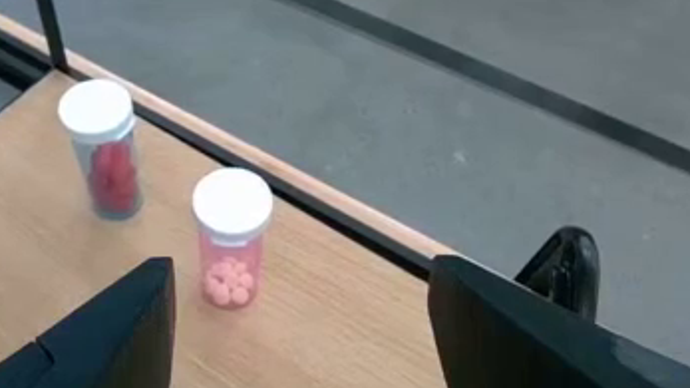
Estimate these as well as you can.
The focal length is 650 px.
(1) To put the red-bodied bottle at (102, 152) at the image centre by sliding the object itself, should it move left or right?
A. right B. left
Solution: A.
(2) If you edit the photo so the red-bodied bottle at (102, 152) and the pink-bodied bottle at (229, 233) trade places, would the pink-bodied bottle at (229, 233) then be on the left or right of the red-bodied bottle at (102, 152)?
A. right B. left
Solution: B.
